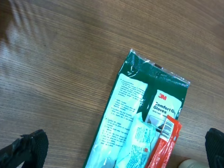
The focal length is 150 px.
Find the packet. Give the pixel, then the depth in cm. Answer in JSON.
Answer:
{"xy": [137, 122], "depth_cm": 23.0}

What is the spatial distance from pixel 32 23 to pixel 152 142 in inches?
10.04

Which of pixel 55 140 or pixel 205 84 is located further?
pixel 205 84

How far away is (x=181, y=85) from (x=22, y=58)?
269 millimetres

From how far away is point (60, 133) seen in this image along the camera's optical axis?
230mm

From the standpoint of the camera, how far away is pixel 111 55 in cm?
26.5

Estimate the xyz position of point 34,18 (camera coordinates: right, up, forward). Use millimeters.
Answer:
(-119, 102, 244)

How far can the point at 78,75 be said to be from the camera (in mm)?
247

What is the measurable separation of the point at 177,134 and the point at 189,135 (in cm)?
6.7

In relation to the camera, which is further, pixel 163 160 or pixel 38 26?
pixel 38 26

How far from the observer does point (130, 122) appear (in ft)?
0.792

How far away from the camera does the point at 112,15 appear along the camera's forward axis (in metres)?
0.275

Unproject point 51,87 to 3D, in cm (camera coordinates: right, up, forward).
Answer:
(-9.0, -0.5, 23.6)

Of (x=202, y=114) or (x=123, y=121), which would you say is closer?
(x=123, y=121)

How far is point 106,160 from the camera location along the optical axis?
0.740 ft

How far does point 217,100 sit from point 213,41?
5.37 inches

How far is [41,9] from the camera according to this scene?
0.248m

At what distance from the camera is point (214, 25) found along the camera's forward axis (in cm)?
33.6
